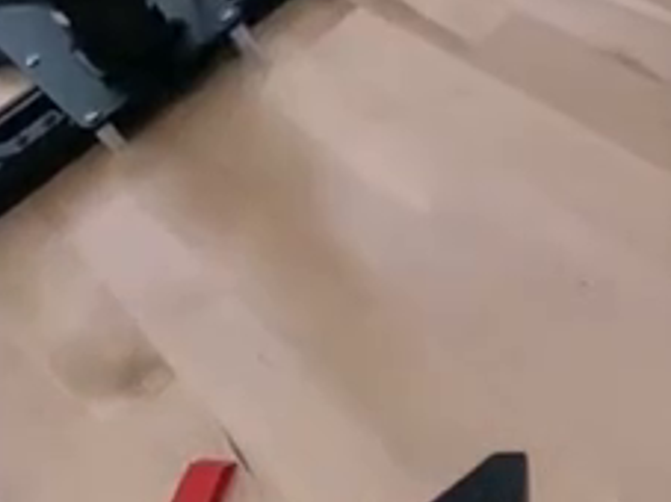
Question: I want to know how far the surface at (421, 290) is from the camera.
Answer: 475 mm.

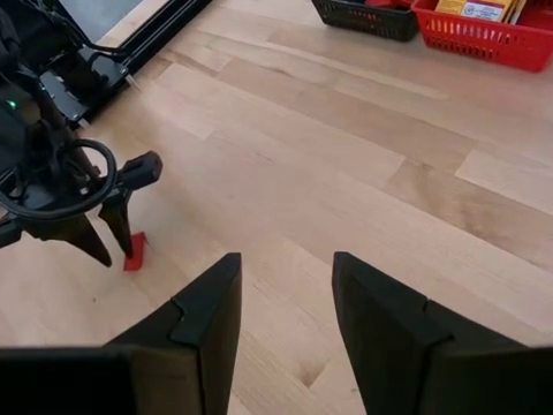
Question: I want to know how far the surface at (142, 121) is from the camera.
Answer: 561 mm.

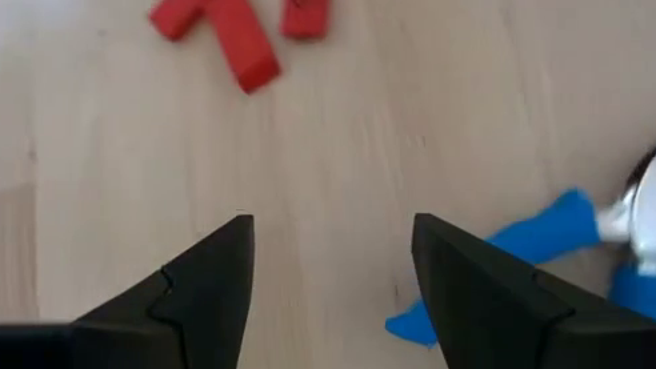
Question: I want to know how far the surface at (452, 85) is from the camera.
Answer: 168 mm.

